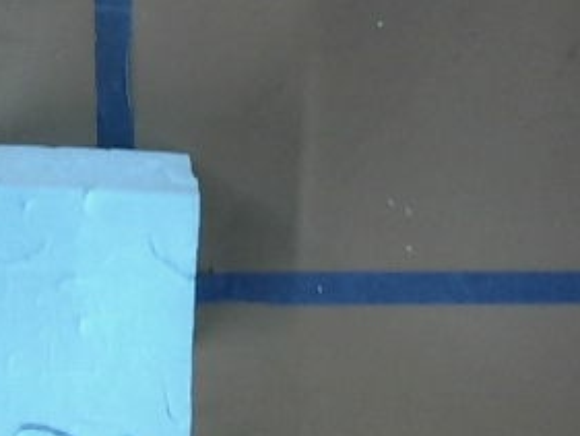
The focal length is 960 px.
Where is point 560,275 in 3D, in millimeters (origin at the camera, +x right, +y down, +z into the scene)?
(77, 17, 284)

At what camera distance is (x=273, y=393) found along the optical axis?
27.9cm

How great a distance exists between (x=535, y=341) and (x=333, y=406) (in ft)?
0.203

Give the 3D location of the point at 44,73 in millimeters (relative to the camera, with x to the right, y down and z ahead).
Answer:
(-65, -38, 250)

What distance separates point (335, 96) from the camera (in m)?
0.263

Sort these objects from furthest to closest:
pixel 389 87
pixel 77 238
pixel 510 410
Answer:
pixel 510 410 > pixel 389 87 > pixel 77 238

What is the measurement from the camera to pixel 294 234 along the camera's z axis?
27.0 centimetres

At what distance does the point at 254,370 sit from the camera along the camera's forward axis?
10.91 inches

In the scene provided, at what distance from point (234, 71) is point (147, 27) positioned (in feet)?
0.084

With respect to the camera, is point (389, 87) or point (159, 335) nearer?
point (159, 335)

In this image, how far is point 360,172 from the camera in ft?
0.881

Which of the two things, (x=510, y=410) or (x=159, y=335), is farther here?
(x=510, y=410)

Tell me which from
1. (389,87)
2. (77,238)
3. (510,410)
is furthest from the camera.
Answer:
(510,410)

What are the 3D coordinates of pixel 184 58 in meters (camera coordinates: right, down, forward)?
(-0.028, -0.042, 0.255)

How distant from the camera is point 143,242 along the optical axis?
0.671 feet

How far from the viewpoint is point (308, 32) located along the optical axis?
258 millimetres

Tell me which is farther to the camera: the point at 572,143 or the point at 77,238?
the point at 572,143

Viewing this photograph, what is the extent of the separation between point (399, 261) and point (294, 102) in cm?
5.5

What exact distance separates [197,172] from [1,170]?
6.2cm

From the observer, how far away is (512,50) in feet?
0.877

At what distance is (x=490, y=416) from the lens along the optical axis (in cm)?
29.1

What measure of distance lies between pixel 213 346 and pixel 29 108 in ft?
0.276

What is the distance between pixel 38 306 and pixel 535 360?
154 mm
